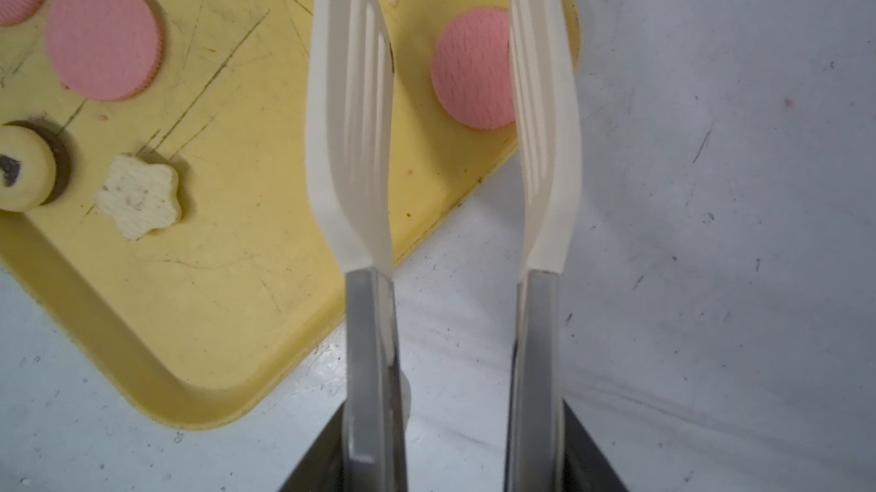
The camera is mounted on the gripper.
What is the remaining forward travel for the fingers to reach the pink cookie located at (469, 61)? Approximately 8.9 centimeters
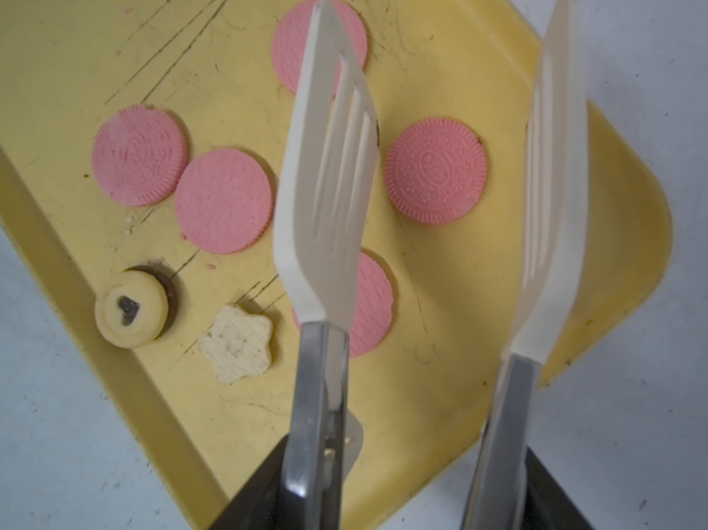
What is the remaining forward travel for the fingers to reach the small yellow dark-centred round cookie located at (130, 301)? Approximately 5.6 centimeters
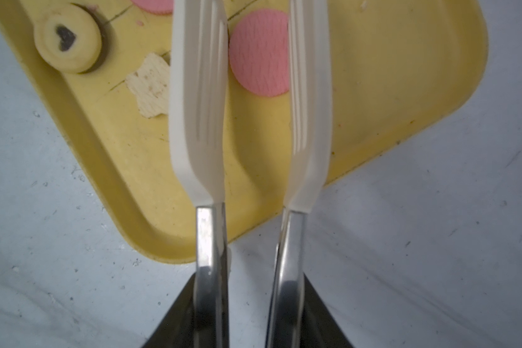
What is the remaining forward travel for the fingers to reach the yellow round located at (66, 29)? Approximately 5.7 centimeters
